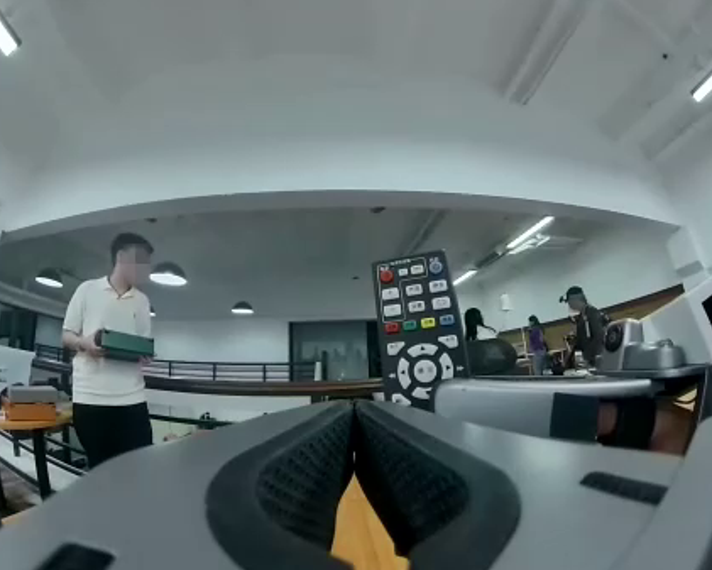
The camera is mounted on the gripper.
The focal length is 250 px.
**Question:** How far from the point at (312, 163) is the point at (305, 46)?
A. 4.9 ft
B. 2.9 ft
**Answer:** A. 4.9 ft

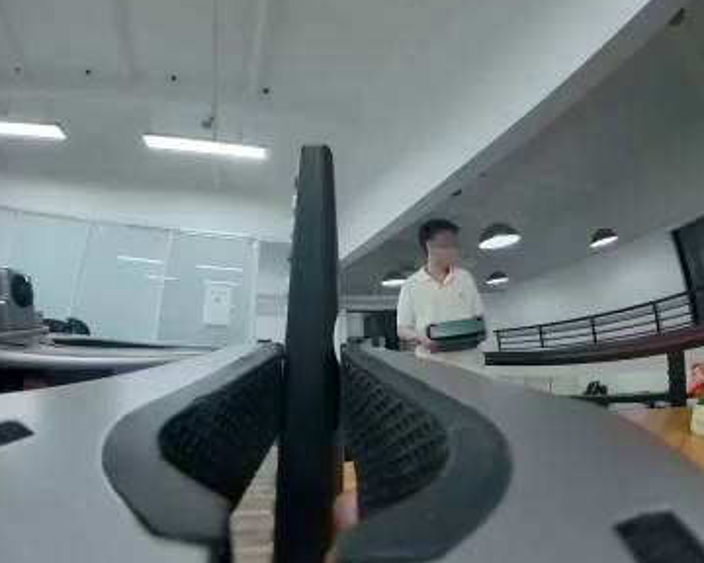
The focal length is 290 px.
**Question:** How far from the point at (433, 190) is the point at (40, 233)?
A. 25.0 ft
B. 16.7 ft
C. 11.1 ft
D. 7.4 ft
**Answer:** B. 16.7 ft

